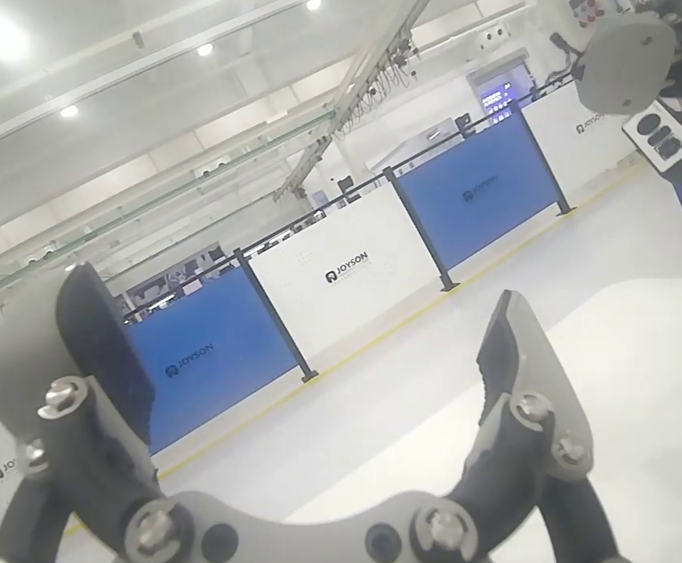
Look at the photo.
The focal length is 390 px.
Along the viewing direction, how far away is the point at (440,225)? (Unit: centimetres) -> 350.5 centimetres
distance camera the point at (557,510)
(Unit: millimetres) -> 79 millimetres
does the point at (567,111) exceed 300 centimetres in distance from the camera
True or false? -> true
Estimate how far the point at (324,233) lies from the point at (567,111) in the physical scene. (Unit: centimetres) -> 263.6 centimetres
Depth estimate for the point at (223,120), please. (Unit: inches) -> 215.0 inches
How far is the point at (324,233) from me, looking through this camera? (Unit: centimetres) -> 328.5 centimetres
